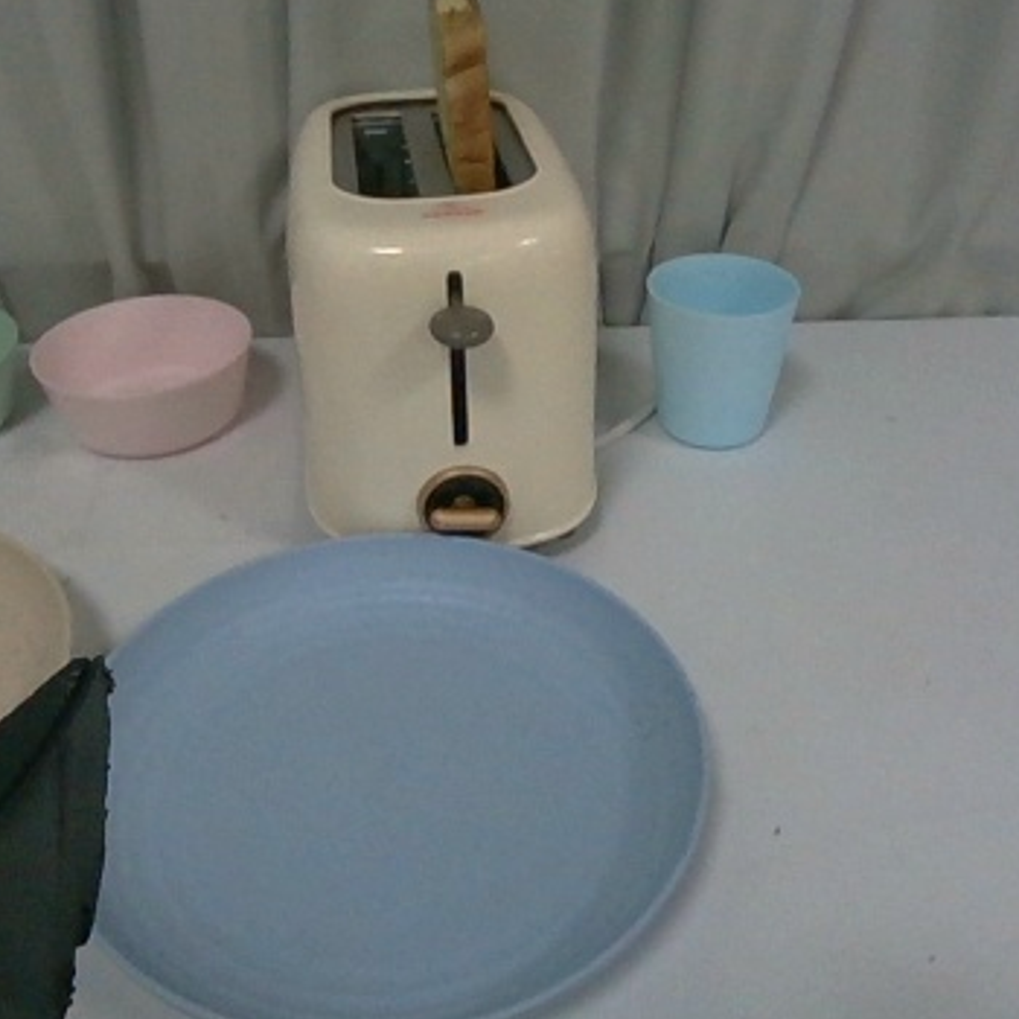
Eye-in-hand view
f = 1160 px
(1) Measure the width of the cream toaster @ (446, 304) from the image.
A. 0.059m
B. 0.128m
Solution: B.
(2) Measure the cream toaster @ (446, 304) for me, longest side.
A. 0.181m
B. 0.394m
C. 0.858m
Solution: A.
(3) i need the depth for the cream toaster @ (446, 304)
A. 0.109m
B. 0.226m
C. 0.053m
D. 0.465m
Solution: D.
